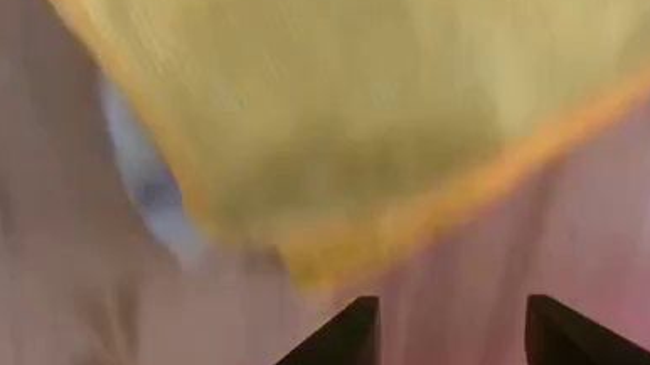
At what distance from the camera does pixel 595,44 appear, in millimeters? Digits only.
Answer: 134
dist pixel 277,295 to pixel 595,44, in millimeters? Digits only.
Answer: 101
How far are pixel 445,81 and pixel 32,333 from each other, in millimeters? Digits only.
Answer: 106
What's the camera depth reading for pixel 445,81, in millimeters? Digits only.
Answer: 129
